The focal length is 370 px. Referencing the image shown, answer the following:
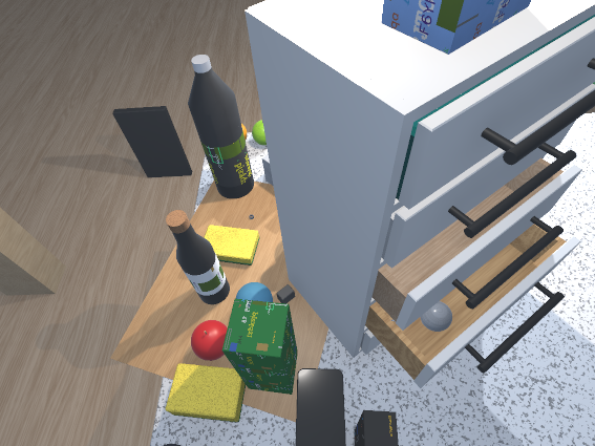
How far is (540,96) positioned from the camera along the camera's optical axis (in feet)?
1.06

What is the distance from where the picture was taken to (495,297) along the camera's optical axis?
495 mm

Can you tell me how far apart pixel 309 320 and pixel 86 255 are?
65.06 inches

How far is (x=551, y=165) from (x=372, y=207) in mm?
220

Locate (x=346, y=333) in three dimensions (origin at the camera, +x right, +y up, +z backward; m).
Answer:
(0.077, -0.173, -0.585)

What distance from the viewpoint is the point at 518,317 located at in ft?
2.16

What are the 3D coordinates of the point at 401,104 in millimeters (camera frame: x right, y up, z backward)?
(66, 75, -239)

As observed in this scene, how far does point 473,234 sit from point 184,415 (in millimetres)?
499

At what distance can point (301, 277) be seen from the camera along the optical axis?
2.087 feet

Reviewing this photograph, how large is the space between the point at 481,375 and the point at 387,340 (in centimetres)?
21.7

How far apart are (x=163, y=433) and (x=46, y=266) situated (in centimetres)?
150.5

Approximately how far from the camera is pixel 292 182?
44.5cm

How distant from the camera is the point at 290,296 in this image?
2.248ft

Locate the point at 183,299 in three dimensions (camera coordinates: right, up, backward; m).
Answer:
(-0.219, -0.147, -0.713)

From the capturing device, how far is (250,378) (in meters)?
0.55

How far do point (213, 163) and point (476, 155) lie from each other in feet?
1.84

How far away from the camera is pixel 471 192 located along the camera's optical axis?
38.4cm

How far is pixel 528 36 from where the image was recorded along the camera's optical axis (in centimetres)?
27.8
